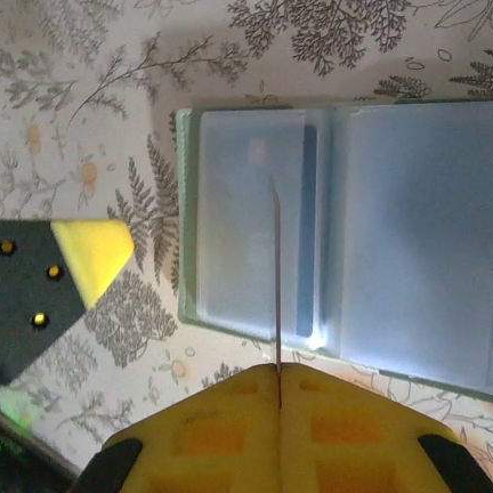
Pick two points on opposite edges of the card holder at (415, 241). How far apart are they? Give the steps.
Real span ~ 9.7 cm
Edges: (401, 104), (404, 376)
Span in pixels = sqrt((404 - 401)**2 + (376 - 104)**2) = 272 px
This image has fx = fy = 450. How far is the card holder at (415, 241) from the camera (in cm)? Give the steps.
Distance = focal length * real span / span in pixels = 450 * 9.7 / 272 = 16.0 cm
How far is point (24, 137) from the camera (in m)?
0.286
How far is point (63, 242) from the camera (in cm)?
16.0
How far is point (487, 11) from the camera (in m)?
0.147
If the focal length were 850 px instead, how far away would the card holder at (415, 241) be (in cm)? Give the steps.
Distance = focal length * real span / span in pixels = 850 * 9.7 / 272 = 30.3 cm
